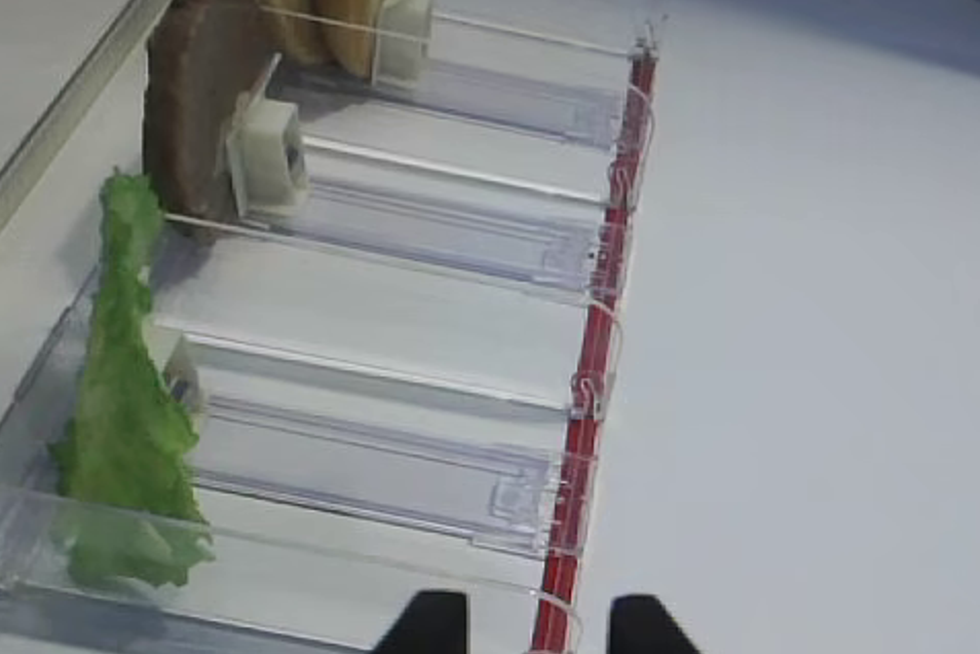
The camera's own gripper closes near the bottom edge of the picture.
Relative to the gripper, is the lettuce on the left?
Answer: yep
Tell me the distance between the camera and the lettuce. Use cm.
Answer: ~26.1 cm
